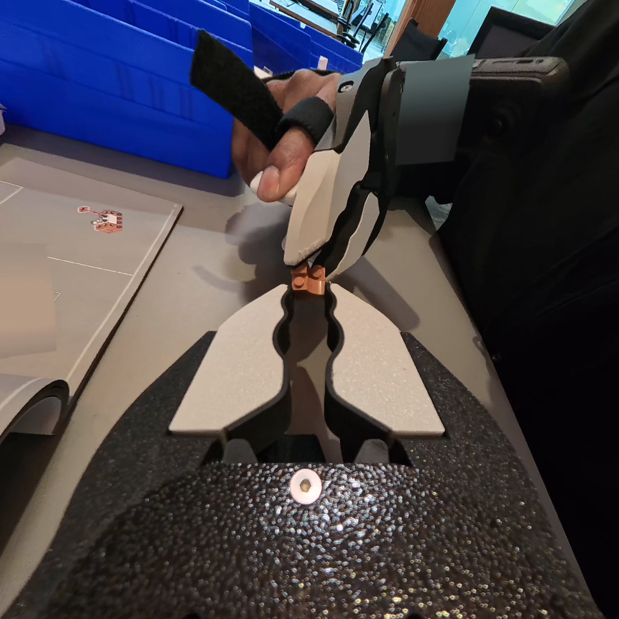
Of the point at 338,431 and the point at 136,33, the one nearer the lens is the point at 338,431.
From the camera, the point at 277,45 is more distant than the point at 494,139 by 19.7 inches.
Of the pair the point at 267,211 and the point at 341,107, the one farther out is the point at 267,211.
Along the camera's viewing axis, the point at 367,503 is 1.8 inches out.
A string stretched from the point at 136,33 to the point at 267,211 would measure 6.1 inches.
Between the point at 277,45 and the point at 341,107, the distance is 30.8 inches.
